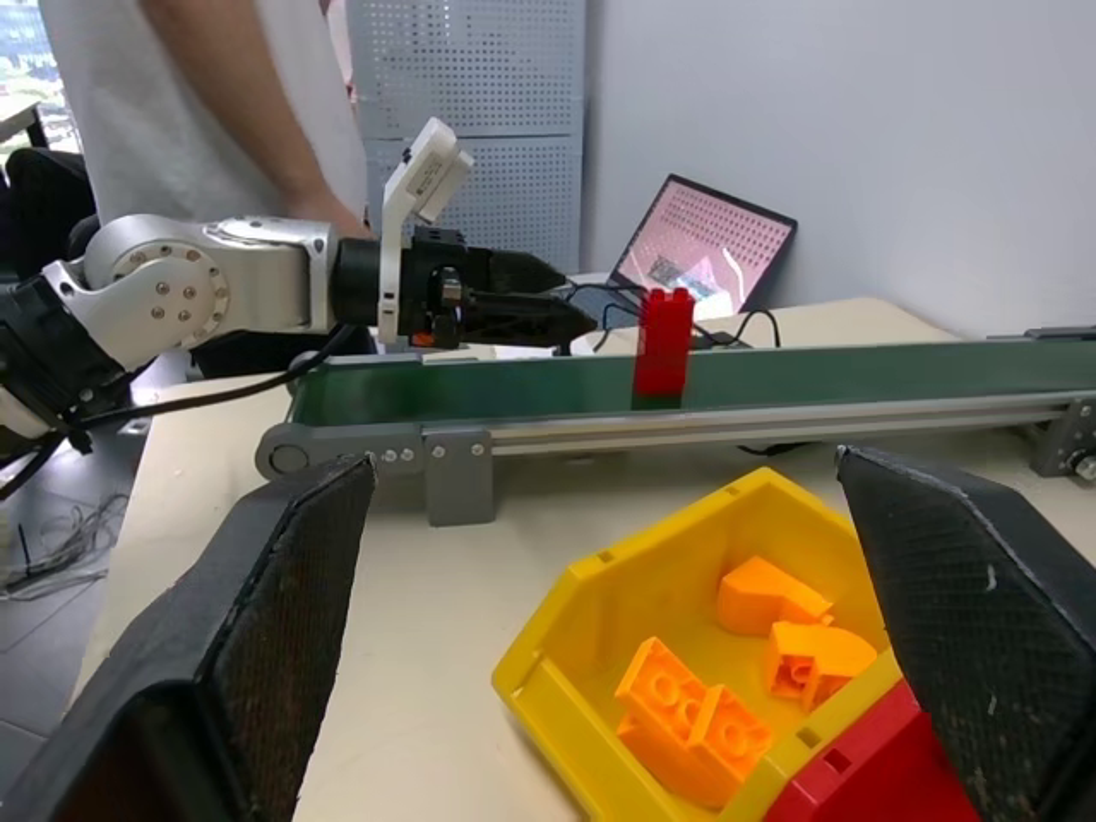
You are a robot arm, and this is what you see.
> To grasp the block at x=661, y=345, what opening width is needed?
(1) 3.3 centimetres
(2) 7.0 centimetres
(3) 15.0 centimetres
1
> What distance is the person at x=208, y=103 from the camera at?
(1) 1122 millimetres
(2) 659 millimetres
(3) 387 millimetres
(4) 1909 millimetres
2
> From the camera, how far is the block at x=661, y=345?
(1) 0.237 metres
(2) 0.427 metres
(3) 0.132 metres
2
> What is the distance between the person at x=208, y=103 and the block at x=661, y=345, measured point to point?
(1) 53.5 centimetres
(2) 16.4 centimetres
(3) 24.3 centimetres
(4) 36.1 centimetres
1
